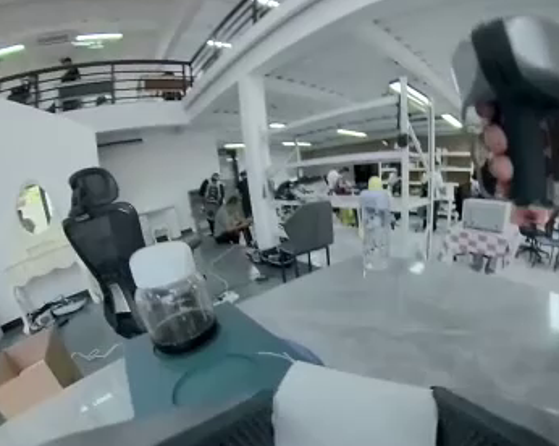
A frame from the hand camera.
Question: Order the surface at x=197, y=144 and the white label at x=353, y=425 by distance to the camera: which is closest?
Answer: the white label at x=353, y=425

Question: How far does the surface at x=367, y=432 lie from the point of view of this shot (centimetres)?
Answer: 5.8 centimetres

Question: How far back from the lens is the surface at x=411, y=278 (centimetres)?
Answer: 54.0 centimetres

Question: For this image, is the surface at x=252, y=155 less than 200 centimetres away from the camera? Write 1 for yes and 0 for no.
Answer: 0

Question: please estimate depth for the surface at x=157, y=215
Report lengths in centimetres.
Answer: 521.1 centimetres

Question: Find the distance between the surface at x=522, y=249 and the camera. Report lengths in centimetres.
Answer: 250.4 centimetres

